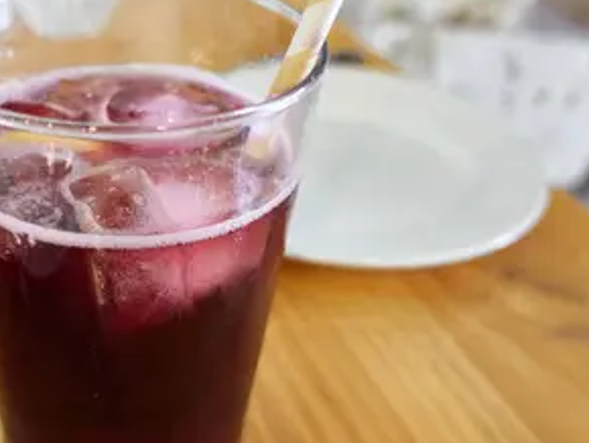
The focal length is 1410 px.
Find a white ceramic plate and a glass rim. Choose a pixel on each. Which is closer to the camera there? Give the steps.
White ceramic plate: at (407, 175), depth ~ 47.4 cm
Glass rim: at (114, 131), depth ~ 28.8 cm
Compare the depths: 28.8 < 47.4
Answer: glass rim
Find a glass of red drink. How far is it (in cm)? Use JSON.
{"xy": [116, 222], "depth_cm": 30.3}
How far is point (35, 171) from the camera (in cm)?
31.0
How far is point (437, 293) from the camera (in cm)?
42.2
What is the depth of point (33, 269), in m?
0.309
